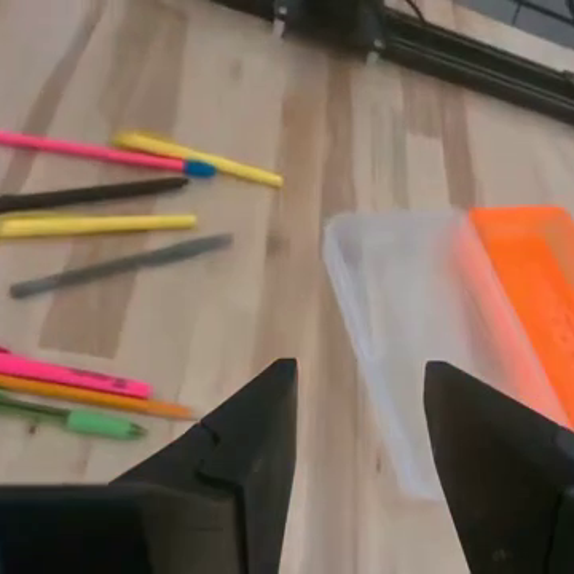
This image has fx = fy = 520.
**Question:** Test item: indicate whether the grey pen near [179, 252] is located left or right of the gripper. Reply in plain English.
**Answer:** Confirmed: left.

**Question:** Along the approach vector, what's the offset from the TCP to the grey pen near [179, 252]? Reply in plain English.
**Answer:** Around 27 cm to go.

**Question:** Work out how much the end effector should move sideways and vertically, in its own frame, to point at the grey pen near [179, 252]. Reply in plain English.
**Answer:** You'd move 11 cm to the left and 5 cm down.

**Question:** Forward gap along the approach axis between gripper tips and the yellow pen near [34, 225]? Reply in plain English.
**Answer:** I'd say 24 cm.

